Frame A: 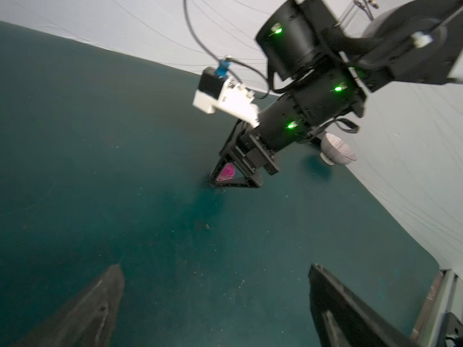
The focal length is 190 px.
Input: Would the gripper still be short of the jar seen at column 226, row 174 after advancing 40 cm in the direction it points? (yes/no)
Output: no
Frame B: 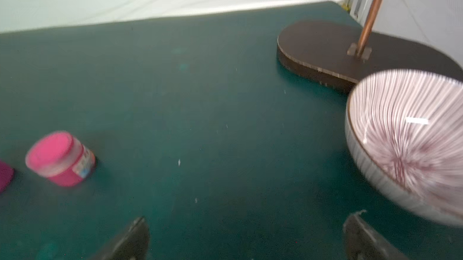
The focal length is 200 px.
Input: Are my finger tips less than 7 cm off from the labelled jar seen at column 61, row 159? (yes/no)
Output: no
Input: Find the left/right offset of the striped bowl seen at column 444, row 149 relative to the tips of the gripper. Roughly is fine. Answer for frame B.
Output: Compared with the fingertips, the striped bowl seen at column 444, row 149 sits off to the side by 16 cm to the right.
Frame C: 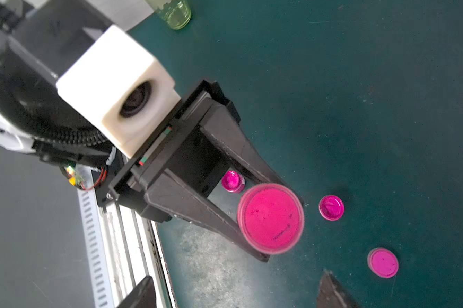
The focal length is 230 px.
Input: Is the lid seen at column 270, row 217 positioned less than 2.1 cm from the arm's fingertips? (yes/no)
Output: no
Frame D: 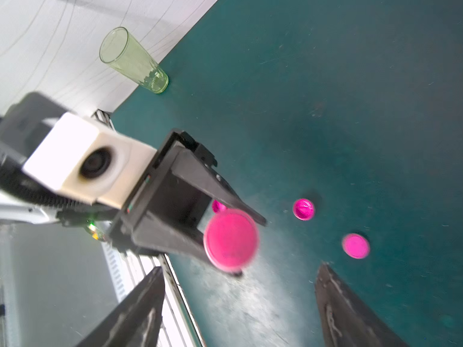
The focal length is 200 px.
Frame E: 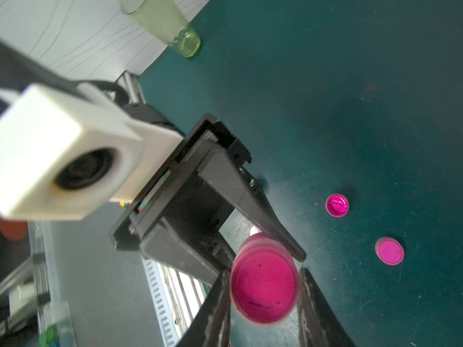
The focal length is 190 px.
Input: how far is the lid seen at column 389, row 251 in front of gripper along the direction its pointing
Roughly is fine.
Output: Along the tool axis, the lid seen at column 389, row 251 sits beyond the tool tip by 14 cm.
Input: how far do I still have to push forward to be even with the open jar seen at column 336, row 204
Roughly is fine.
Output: Along the gripper's pointing direction, the open jar seen at column 336, row 204 lies ahead of the fingertips by 18 cm.
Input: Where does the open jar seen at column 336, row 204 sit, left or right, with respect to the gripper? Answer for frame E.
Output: Relative to my fingers, the open jar seen at column 336, row 204 is on my right.
